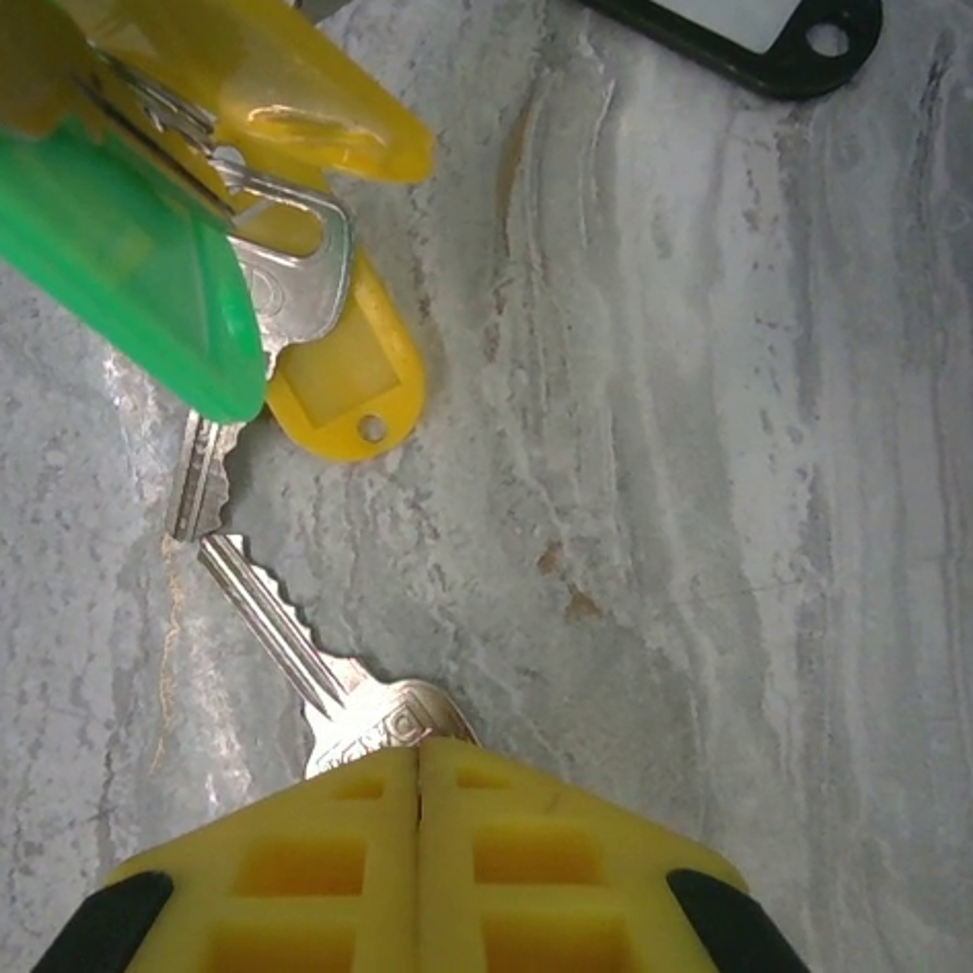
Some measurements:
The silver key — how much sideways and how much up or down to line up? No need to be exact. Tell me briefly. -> Jog 21mm to the left and 6mm up.
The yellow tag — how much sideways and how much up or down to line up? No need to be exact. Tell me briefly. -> Jog 10mm to the left and 37mm up.
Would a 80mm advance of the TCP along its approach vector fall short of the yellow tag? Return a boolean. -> false
